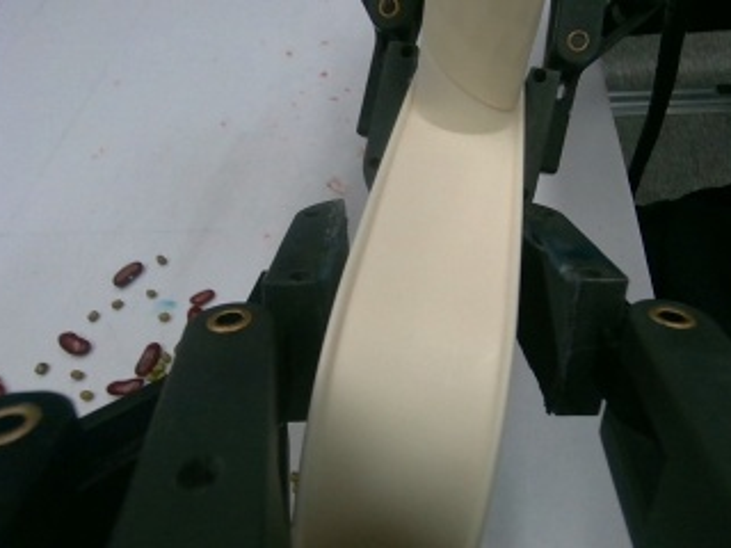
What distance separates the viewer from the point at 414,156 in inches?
3.49

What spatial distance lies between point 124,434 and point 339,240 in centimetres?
4.9

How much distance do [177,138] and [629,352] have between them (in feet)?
1.020

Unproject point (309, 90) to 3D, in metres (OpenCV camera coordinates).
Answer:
(-0.036, -0.120, 0.325)

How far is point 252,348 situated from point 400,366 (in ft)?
0.069

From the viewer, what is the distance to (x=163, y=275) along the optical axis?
0.858ft

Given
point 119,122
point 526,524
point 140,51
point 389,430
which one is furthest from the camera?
point 140,51

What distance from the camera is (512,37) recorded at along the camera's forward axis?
9.4 cm

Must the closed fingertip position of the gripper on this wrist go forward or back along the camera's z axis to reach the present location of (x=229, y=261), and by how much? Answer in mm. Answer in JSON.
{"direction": "forward", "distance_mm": 151}

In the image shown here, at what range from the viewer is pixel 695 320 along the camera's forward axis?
7.2cm

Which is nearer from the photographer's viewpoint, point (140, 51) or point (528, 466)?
point (528, 466)

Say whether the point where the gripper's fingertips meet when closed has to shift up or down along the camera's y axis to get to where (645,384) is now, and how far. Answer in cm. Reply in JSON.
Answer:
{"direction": "down", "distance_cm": 2.0}

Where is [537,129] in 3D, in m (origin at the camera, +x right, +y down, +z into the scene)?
(0.045, -0.038, 0.126)

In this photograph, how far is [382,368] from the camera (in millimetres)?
67

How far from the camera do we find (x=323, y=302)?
0.080 m

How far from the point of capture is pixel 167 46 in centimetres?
38.5

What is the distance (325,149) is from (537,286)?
223 mm

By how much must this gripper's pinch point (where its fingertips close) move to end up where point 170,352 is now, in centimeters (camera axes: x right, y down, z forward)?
(-10.2, 4.1, 12.8)

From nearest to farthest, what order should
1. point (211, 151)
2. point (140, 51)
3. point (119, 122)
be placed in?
1. point (211, 151)
2. point (119, 122)
3. point (140, 51)

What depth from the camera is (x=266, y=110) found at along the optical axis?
0.321m

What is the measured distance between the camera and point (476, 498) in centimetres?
6.2

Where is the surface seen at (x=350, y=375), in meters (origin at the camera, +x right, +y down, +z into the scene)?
(-0.002, 0.014, 0.067)

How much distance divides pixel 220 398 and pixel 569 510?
0.513 ft

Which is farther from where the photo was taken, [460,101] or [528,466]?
[528,466]

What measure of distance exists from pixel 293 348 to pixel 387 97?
84 millimetres

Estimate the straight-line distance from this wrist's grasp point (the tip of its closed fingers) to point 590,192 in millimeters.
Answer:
171

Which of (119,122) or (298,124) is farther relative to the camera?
(119,122)
